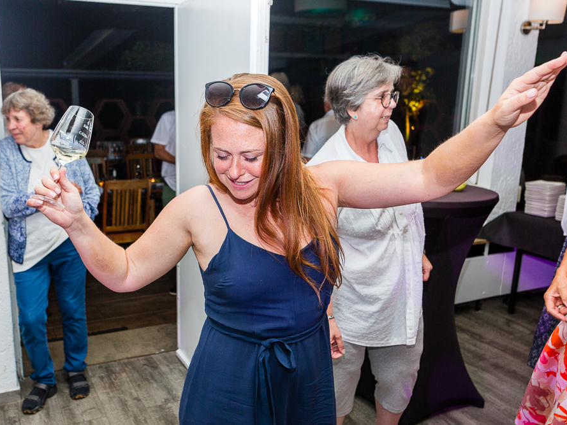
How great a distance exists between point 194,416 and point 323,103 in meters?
5.08

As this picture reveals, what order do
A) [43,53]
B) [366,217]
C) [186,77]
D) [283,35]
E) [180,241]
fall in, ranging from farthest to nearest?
1. [43,53]
2. [283,35]
3. [186,77]
4. [366,217]
5. [180,241]

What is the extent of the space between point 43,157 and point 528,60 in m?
3.44

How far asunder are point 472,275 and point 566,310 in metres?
2.42

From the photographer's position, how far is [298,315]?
1.17m

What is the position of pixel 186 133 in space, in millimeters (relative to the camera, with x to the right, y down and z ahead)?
(-518, -422, 2719)

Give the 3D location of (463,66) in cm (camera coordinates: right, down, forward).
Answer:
(140, -114, 397)

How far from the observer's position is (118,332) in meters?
3.39

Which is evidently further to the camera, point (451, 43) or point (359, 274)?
point (451, 43)

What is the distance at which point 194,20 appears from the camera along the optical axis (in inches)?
99.8

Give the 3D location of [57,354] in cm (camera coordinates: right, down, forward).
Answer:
(-138, 87, 309)

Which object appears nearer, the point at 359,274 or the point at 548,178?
the point at 359,274

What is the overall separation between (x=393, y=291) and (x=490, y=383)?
57.0 inches

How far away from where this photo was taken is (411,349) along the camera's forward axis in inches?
76.1

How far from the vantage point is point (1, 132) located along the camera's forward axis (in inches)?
97.6

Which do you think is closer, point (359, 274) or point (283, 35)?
point (359, 274)

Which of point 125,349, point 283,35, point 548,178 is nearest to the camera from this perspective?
point 125,349

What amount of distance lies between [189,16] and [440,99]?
2.48 metres

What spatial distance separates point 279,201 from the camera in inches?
46.7

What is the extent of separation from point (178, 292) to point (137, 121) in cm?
737

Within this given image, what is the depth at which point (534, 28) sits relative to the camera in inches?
147

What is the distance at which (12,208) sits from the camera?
7.63 feet

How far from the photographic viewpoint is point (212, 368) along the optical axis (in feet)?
3.87
